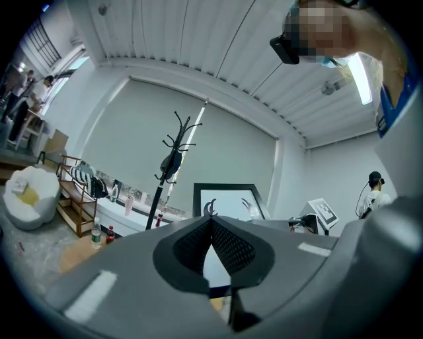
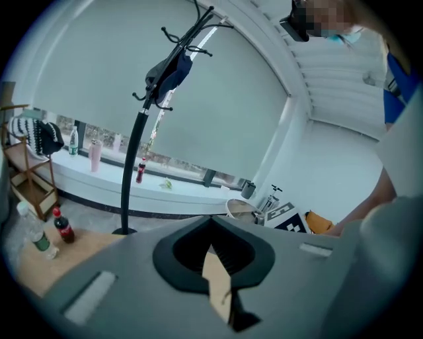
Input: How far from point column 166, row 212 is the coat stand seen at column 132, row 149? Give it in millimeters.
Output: 972
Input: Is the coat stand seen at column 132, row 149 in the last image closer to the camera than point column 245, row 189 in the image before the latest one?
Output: No.
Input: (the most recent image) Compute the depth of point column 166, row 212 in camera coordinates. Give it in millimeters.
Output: 1132
